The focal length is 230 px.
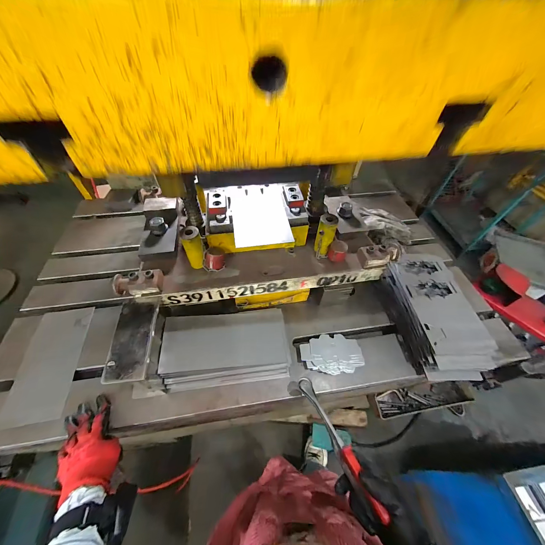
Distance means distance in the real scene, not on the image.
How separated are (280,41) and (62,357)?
28.21 inches

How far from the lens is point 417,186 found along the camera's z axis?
1597mm

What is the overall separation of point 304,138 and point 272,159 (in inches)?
1.10

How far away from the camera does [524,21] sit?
143 mm

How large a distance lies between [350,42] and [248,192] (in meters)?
0.465

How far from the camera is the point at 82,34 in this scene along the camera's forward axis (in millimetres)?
118

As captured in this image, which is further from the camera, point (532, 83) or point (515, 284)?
point (515, 284)

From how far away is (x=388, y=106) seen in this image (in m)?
0.165

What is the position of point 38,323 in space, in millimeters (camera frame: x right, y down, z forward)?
(-592, 129, 592)

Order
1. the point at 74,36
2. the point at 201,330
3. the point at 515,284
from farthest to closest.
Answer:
1. the point at 515,284
2. the point at 201,330
3. the point at 74,36

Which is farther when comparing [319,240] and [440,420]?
[440,420]

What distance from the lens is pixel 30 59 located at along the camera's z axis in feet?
0.400

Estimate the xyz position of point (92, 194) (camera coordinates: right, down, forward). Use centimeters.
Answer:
(-79.9, -34.5, 104.0)

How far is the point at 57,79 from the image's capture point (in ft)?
0.425

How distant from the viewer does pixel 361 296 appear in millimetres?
681

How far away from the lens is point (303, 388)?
45.1 cm

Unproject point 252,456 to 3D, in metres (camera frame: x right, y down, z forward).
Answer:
(-0.099, 0.898, 1.147)

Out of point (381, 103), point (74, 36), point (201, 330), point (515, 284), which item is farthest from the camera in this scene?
point (515, 284)

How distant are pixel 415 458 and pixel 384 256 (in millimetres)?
1414

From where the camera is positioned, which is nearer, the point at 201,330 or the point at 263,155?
the point at 263,155

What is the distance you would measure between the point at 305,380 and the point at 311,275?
0.220 meters

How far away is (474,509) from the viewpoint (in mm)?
849

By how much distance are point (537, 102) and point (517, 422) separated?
6.781 ft
